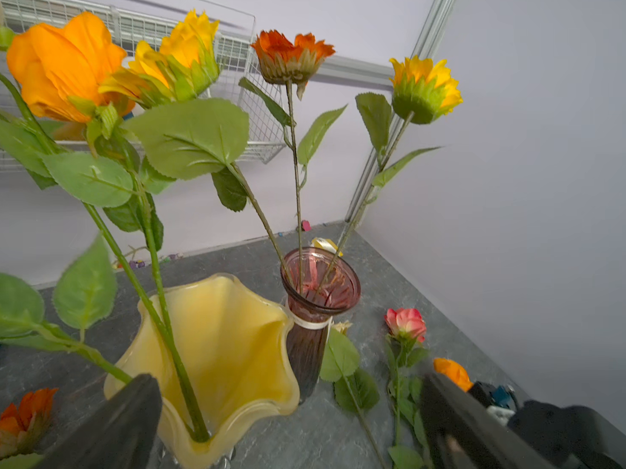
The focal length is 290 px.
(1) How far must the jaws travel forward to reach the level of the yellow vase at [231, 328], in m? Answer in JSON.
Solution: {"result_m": 0.150}
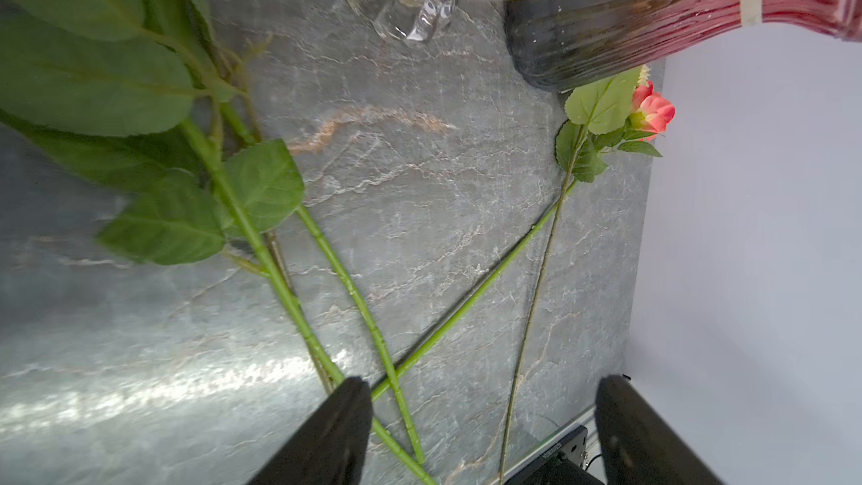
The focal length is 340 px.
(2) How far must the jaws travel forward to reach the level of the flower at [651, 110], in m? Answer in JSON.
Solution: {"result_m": 0.380}
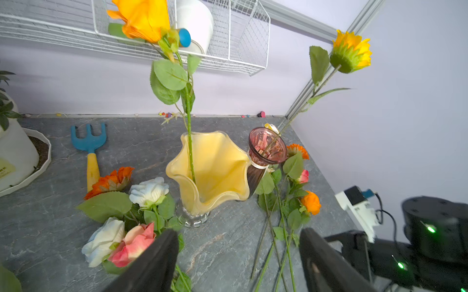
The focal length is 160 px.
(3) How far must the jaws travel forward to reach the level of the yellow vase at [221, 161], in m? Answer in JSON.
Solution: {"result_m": 0.226}
